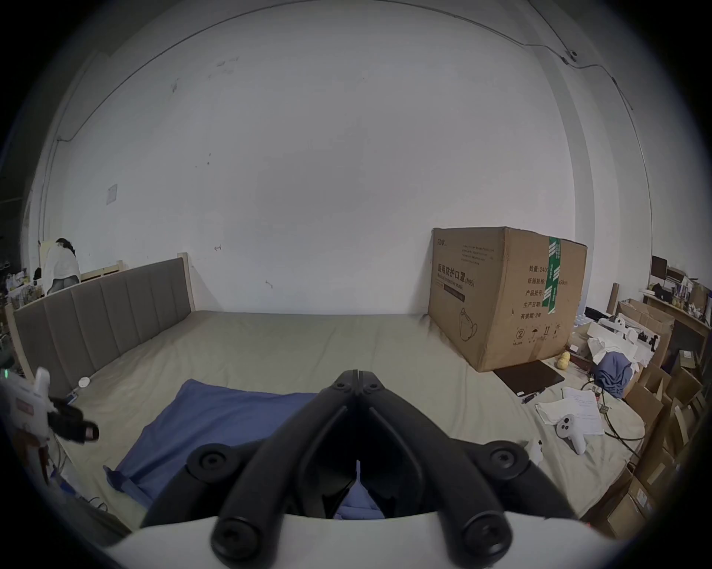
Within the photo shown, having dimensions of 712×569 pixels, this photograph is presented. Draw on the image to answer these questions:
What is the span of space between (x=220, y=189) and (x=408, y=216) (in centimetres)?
112.0

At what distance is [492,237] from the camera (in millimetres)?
584

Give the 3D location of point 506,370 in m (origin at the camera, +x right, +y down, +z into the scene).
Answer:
(0.553, 0.315, 0.603)

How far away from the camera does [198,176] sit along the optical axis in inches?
38.71

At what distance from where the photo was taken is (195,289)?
115.0 cm

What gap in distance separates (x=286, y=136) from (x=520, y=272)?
1.287 m

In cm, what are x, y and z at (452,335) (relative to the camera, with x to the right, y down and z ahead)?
(43.4, 22.7, 86.1)

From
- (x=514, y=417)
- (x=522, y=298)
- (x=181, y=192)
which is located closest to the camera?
(x=514, y=417)

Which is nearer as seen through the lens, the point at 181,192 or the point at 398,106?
the point at 398,106

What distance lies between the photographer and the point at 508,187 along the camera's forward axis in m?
1.028

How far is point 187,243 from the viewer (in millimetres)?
1078

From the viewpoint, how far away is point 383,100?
0.912 meters

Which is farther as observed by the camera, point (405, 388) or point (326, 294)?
point (326, 294)

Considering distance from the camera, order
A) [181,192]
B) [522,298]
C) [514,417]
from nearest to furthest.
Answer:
[514,417], [522,298], [181,192]

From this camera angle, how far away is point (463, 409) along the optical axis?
461 mm

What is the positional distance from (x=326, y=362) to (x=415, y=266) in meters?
0.728

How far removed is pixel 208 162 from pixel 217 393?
1300 millimetres

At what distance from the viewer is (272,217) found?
1.069 metres

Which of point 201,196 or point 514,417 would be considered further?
point 201,196

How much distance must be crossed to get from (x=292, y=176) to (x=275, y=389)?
102.5cm

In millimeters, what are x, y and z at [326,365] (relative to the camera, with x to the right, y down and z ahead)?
(-102, 277, 691)

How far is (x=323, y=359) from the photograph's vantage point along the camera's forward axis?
2.378ft

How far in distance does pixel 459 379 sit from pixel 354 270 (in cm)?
75.9
